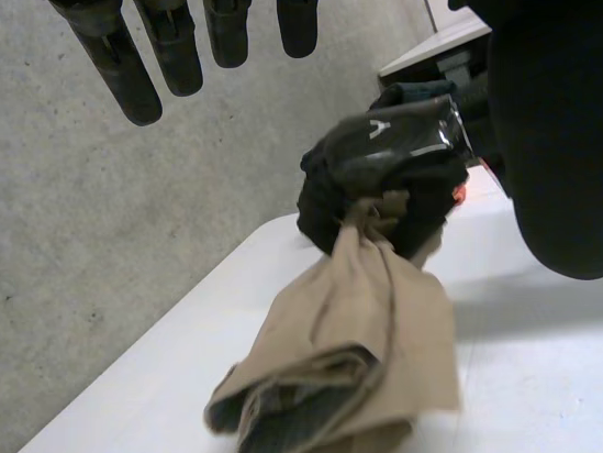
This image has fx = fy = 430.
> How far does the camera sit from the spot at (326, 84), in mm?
Around 1366 millimeters.
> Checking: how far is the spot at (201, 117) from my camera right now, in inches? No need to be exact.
Approximately 36 inches.
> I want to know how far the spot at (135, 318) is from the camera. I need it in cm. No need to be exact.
I'd say 71 centimeters.
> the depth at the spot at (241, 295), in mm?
It's 675 millimeters away.
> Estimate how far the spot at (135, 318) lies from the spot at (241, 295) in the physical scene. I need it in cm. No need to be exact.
About 19 centimeters apart.
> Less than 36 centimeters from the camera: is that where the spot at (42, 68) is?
No
